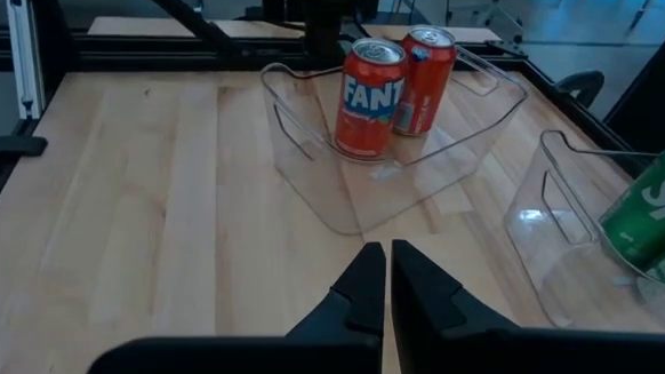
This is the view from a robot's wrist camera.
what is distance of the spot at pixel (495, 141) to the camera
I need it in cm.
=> 50.1 centimetres or so.
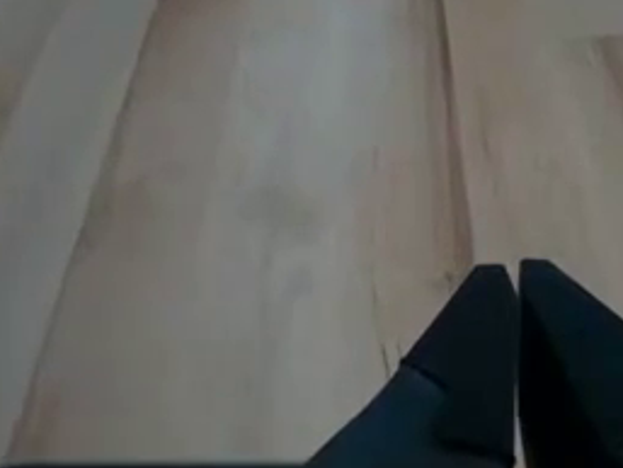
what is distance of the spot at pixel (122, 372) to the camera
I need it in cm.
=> 25.3 centimetres or so.
